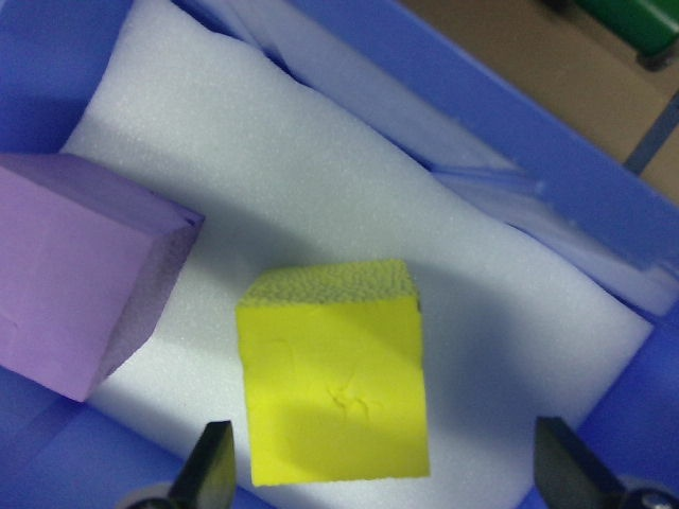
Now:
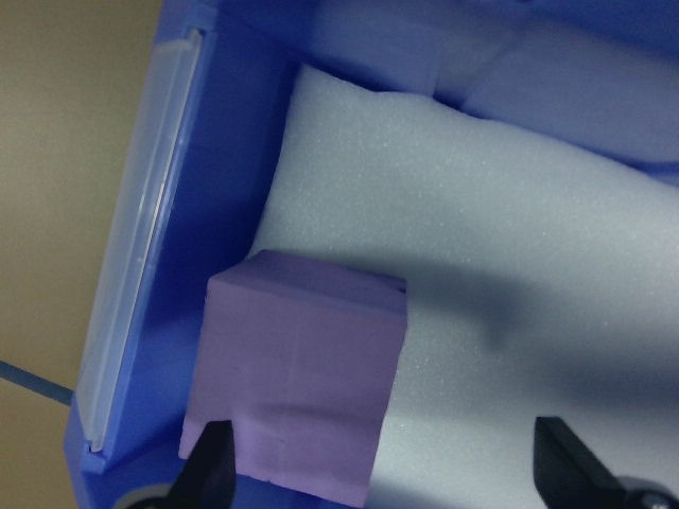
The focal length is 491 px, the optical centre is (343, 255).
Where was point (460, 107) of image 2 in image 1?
[287, 69]
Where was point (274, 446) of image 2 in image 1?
[6, 329]
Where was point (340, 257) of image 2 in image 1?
[147, 180]
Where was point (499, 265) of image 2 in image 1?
[293, 223]
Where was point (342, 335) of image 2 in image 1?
[91, 235]
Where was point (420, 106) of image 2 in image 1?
[250, 57]
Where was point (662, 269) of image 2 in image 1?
[426, 259]
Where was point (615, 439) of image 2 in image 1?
hidden
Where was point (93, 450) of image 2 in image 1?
out of view
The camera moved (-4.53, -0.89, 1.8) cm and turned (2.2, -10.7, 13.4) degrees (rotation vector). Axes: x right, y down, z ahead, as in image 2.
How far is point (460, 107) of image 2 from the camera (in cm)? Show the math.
Same point in image 1: (287, 69)
Lens distortion: small
With the camera's turn undone = (287, 69) rotated by (-2.2, 10.7, -13.4) degrees = (340, 99)
Parallax in x = 340 - 460 = -120 px
Pixels from centre = 340 - 343 = -3 px
Depth = (focal length · move right - pixels from centre · move ahead) / parallax = (491 · (-4.53) - (-3) · 1.8) / (-120) = (-2224.23 - (-5.4)) / (-120) = -2218.83 / (-120) = 18.5 cm
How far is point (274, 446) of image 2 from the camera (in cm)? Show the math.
Same point in image 1: (6, 329)
Lens distortion: small
With the camera's turn undone = (6, 329) rotated by (-2.2, 10.7, -13.4) degrees = (149, 400)
Parallax in x = 149 - 274 = -125 px
Pixels from centre = 149 - 343 = -194 px
Depth = (focal length · move right - pixels from centre · move ahead) / parallax = (491 · (-4.53) - (-194) · 1.8) / (-125) = (-2224.23 - (-349.2)) / (-125) = -1875.03 / (-125) = 15.0 cm
